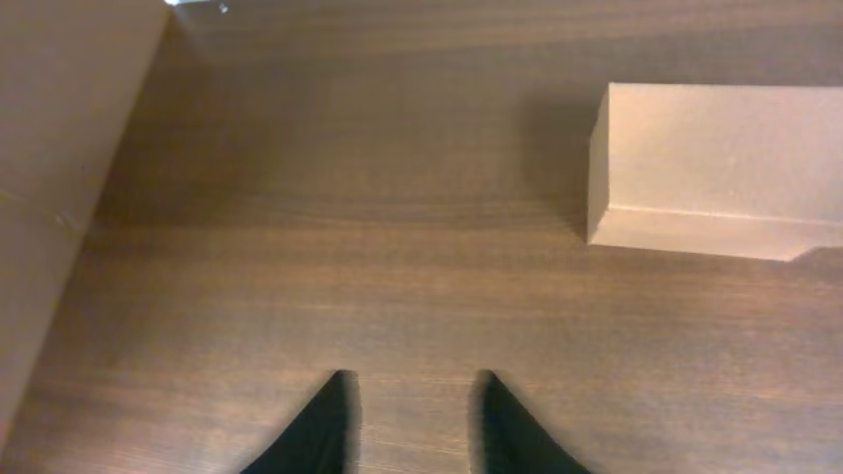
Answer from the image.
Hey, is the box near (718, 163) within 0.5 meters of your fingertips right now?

yes

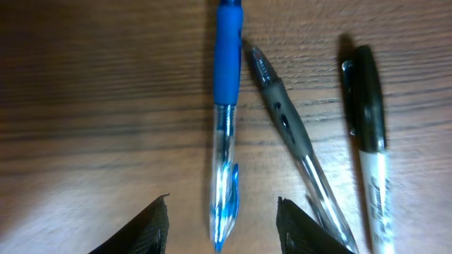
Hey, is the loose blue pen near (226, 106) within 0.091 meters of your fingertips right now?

yes

